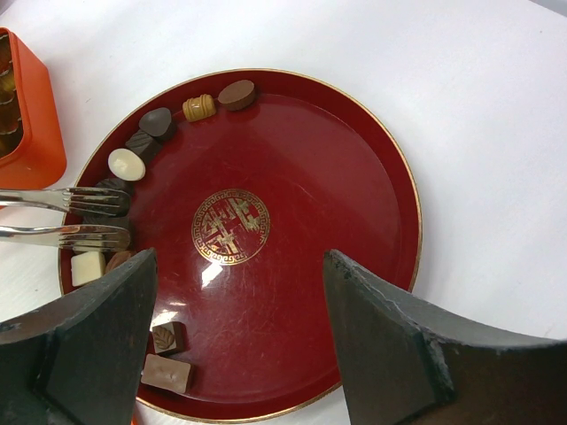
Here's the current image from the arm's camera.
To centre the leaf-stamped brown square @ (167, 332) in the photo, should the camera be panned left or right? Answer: left
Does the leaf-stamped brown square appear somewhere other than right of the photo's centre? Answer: yes
